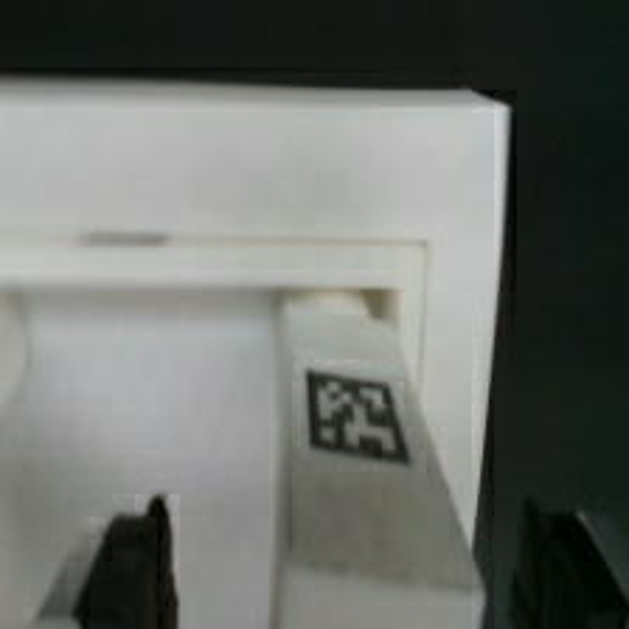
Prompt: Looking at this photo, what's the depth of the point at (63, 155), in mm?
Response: 111 mm

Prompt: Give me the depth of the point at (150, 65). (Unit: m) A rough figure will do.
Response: 0.13 m

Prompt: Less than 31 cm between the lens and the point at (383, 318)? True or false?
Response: true

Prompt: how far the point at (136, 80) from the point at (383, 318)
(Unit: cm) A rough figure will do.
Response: 8 cm

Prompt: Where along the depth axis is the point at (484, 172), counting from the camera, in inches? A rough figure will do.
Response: 5 in

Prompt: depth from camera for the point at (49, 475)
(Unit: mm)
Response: 155 mm

